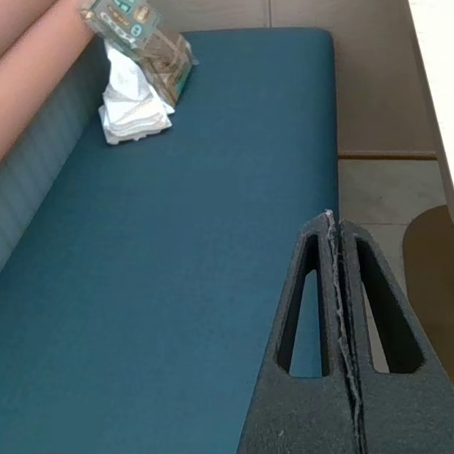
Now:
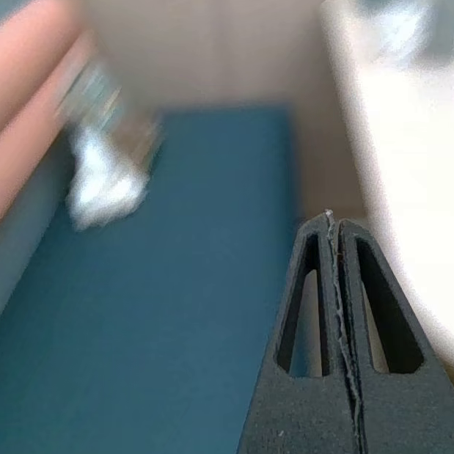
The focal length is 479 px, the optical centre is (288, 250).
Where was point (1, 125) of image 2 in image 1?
[26, 26]
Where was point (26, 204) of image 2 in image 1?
[51, 118]
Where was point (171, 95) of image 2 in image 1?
[208, 16]
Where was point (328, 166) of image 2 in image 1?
[370, 103]
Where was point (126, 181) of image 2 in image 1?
[156, 101]
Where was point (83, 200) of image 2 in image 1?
[111, 118]
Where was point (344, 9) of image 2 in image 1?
out of view
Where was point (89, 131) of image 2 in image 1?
[119, 43]
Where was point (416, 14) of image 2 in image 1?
out of view
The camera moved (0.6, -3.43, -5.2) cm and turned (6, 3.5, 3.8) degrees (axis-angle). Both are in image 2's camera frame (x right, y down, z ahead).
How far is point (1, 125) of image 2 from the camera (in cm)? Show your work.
In image 1: (26, 26)
Lens distortion: small
Without the rotation = (26, 26) rotated by (-6, -3.5, -3.8) degrees = (-14, 96)
Shift in y = 96 - 125 = -29 px
Pixels from centre = 96 - 250 = -154 px
Depth = (focal length * move down - pixels from centre * move ahead) / shift = (479 * (-3.43) - (-154) * (-5.2)) / (-29) = (-1642.97 - 800.8) / (-29) = -2443.77 / (-29) = 84.3 cm
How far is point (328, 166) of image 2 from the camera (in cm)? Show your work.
In image 1: (370, 103)
Lens distortion: small
Without the rotation = (370, 103) rotated by (-6, -3.5, -3.8) degrees = (330, 153)
Shift in y = 153 - 166 = -13 px
Pixels from centre = 153 - 250 = -97 px
Depth = (focal length * move down - pixels from centre * move ahead) / shift = (479 * (-3.43) - (-97) * (-5.2)) / (-13) = (-1642.97 - 504.4) / (-13) = -2147.37 / (-13) = 165.2 cm
